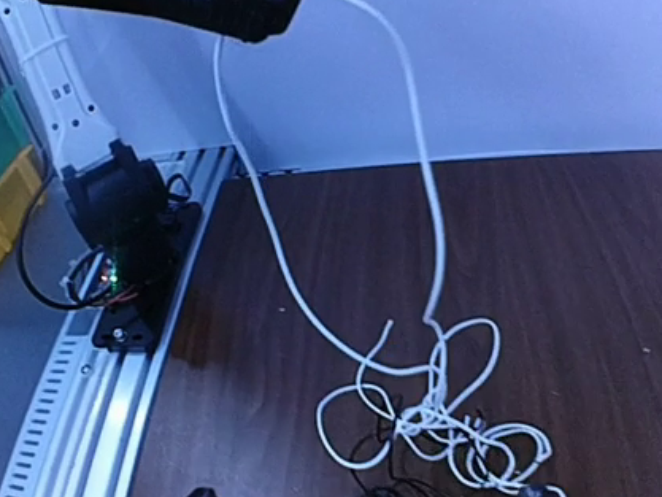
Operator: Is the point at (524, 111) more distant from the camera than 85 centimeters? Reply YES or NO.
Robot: NO
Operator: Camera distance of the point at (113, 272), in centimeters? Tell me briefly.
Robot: The distance between the lens and the point at (113, 272) is 53.6 centimeters.
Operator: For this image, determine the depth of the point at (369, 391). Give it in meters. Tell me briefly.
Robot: The depth of the point at (369, 391) is 0.407 meters.
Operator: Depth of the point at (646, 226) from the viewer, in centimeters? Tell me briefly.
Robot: The point at (646, 226) is at a depth of 47.5 centimeters.
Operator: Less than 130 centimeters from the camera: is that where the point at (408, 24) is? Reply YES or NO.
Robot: YES
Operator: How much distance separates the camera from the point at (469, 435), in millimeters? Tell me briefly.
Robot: The z-distance from the camera to the point at (469, 435) is 365 millimeters.
